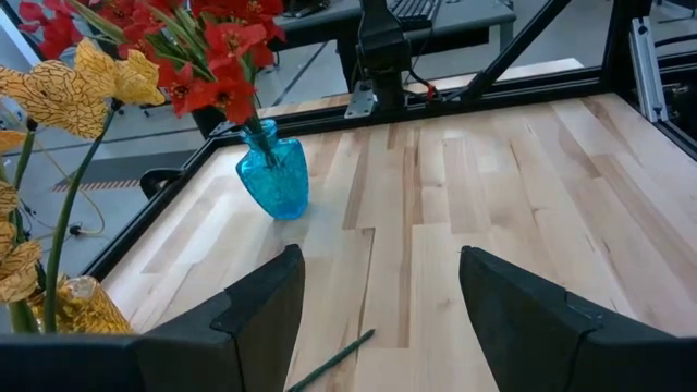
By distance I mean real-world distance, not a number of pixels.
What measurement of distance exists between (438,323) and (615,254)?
17.9cm

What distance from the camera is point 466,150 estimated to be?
1.702 ft

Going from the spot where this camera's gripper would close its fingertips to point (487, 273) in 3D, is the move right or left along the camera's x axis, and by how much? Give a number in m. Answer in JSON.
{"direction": "right", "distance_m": 0.023}

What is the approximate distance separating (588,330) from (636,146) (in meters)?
0.506

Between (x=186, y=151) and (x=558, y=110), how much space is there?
301.6 centimetres

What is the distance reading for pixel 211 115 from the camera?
55.86 inches

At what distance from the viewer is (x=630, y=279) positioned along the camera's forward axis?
30.0 cm

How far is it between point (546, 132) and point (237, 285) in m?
0.545

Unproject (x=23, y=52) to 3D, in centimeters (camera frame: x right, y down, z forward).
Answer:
(-421.2, -187.7, 448.4)

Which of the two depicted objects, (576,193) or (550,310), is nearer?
(550,310)

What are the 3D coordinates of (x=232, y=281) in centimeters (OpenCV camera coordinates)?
(-13.8, 9.6, 40.8)

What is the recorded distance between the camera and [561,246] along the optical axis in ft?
1.130

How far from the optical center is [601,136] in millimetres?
471

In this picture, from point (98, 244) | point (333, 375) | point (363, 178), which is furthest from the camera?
point (98, 244)

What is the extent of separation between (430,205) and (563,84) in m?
0.352

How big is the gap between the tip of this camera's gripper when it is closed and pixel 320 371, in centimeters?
22.8

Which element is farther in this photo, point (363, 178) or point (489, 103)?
point (489, 103)

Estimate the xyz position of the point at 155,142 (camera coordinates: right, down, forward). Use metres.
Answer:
(-1.896, -0.550, 3.378)

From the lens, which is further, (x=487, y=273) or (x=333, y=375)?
(x=333, y=375)

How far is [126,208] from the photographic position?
243.8 centimetres

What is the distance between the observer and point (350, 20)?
0.871 meters

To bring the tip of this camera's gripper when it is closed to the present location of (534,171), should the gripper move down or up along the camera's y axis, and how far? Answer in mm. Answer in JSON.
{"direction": "up", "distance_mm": 54}

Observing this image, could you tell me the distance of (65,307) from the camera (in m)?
0.317

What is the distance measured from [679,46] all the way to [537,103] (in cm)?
26.3

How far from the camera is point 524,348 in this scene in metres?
0.073

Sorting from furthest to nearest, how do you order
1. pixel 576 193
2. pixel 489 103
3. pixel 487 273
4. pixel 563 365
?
pixel 489 103, pixel 576 193, pixel 487 273, pixel 563 365

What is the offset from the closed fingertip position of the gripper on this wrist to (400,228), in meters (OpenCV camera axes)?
(0.047, 0.015, 0.309)
